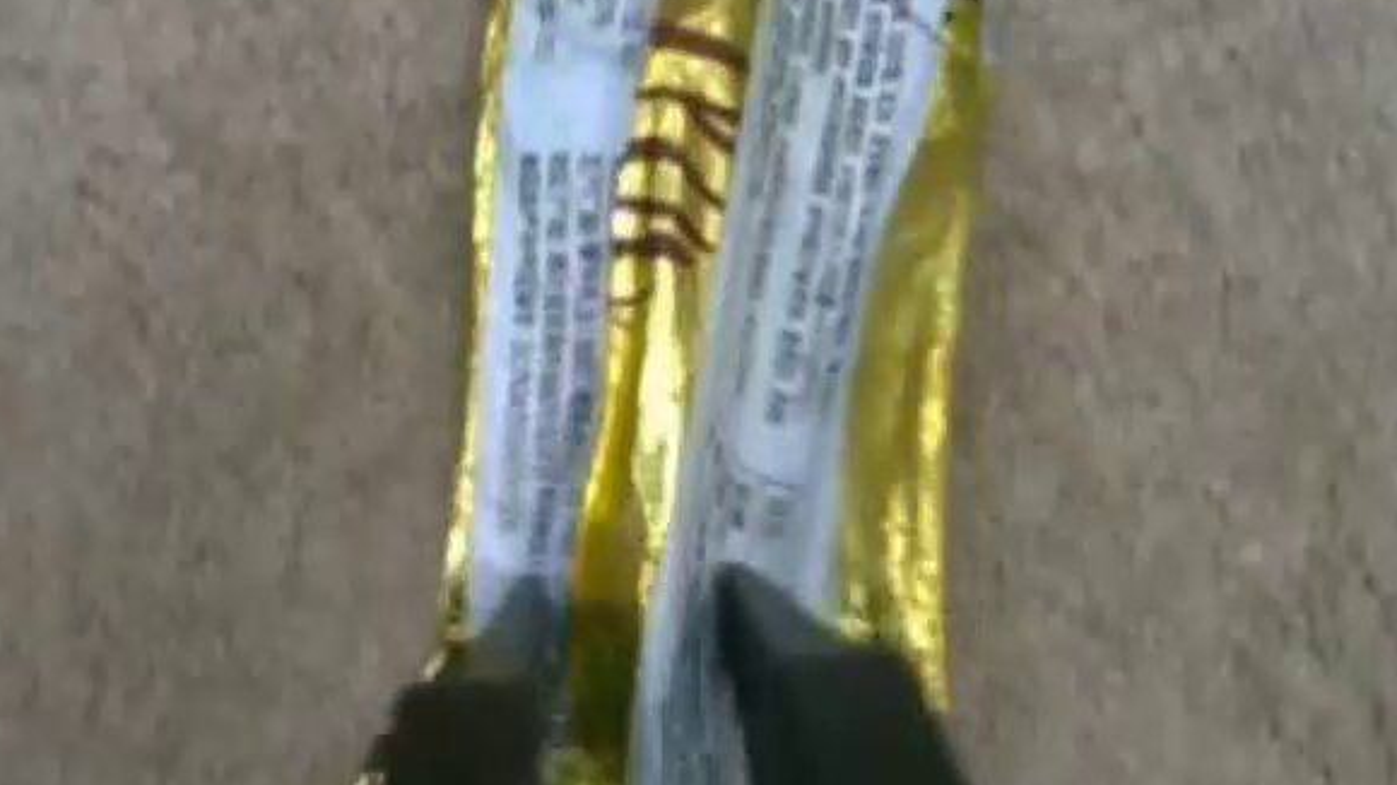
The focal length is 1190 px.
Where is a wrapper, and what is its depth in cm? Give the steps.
Location: (723, 176)
Endpoints: (452, 519), (943, 551)
Span in the image = √((943 - 452)² + (551 - 519)²) = 492 px
Physical span ≈ 5.5 cm
Distance = focal length · physical span / span in the image = 1190 · 5.5 / 492 = 13.3 cm
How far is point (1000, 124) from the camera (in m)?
0.137
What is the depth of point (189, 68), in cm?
13.8
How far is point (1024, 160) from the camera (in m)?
0.137
